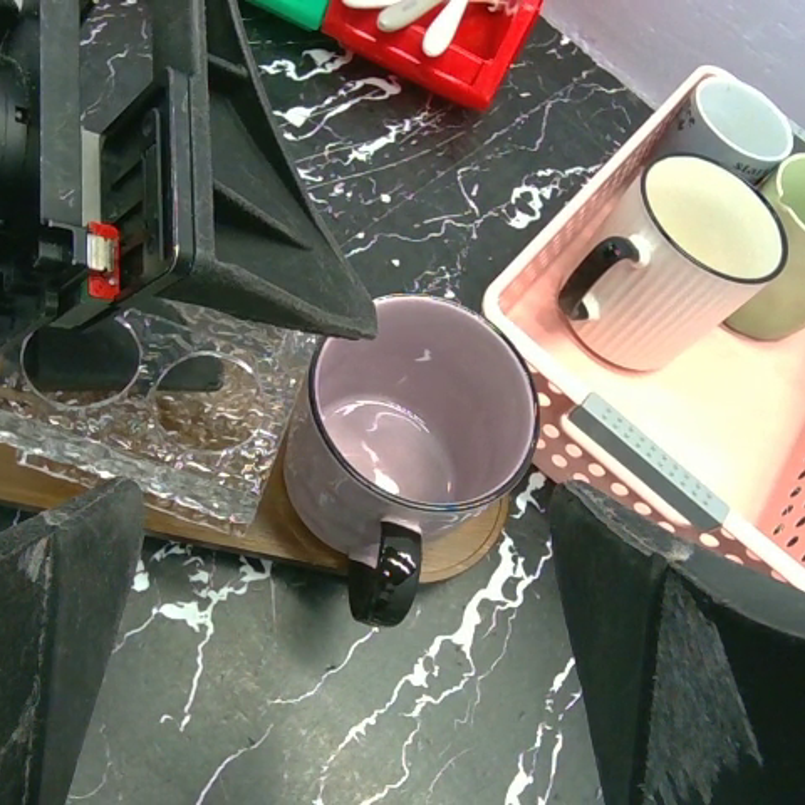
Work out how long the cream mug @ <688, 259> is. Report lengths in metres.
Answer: 0.124 metres
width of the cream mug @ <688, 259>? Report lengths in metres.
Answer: 0.082 metres
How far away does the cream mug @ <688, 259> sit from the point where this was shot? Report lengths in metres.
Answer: 0.354 metres
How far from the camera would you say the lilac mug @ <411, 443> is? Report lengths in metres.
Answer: 0.345 metres
